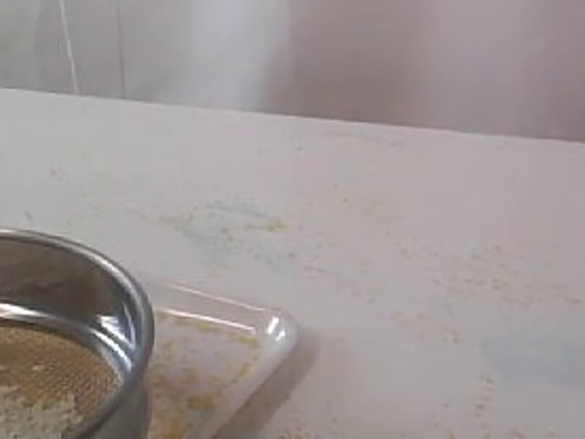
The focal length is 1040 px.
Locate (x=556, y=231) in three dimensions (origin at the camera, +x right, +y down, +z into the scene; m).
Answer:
(0.150, 0.007, 0.592)

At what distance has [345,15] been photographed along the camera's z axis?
0.777m

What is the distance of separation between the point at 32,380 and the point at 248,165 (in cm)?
27.9

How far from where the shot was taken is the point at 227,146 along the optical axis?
0.713 meters

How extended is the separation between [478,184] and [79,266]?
287 millimetres

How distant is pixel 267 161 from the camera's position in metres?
0.689

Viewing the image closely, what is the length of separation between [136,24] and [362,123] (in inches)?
8.70

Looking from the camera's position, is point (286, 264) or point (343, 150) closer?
point (286, 264)

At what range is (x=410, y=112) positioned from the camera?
795 millimetres

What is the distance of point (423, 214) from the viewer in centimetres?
61.4

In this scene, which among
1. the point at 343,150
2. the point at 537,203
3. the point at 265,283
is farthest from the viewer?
the point at 343,150

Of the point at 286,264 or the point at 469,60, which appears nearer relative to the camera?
the point at 286,264

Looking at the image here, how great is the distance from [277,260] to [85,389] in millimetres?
164

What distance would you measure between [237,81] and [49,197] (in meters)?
0.241

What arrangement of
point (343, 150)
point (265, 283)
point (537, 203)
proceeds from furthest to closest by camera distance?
point (343, 150), point (537, 203), point (265, 283)

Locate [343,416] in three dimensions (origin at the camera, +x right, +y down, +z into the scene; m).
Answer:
(0.022, 0.084, 0.439)

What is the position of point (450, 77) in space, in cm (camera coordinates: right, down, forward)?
(11.7, -10.5, 77.0)

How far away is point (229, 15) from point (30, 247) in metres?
0.386

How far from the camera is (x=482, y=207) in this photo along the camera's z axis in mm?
622

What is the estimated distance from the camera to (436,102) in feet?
2.568

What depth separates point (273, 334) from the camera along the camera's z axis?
492mm

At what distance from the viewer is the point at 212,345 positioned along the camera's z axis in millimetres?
487
